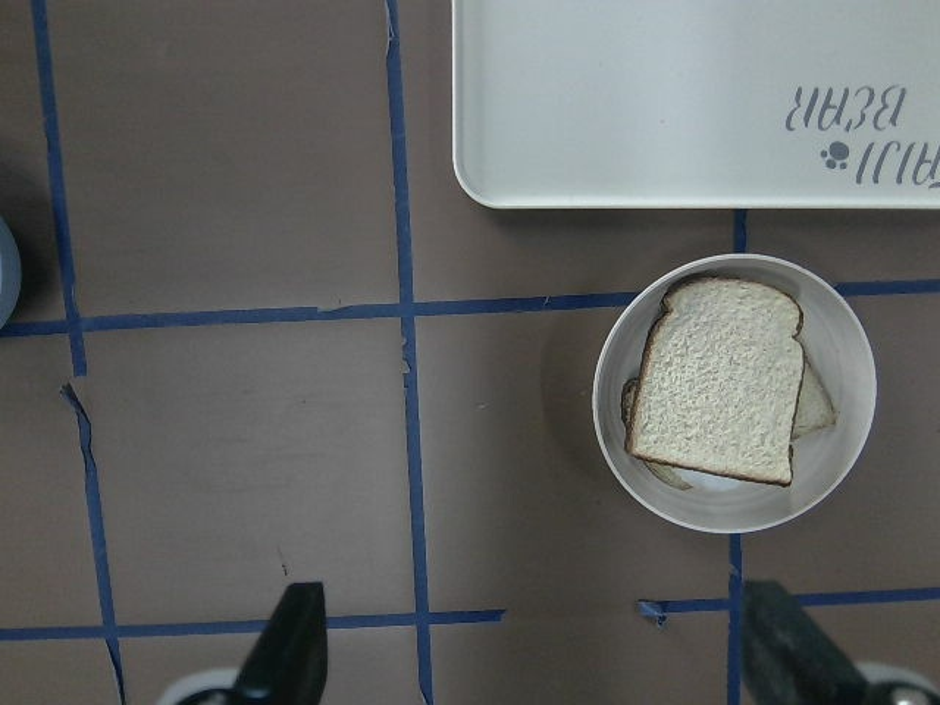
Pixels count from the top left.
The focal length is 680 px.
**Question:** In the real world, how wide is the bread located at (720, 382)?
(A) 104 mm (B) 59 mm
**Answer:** A

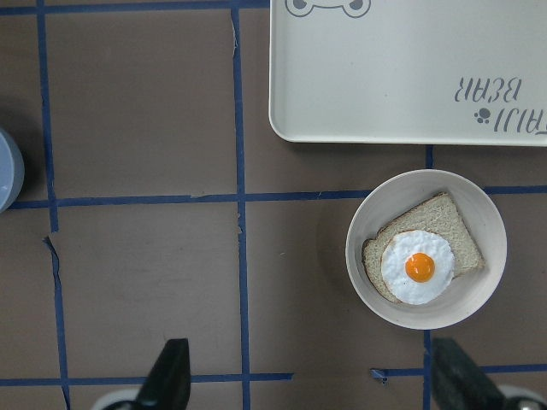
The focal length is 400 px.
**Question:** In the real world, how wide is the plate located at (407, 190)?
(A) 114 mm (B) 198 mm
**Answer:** B

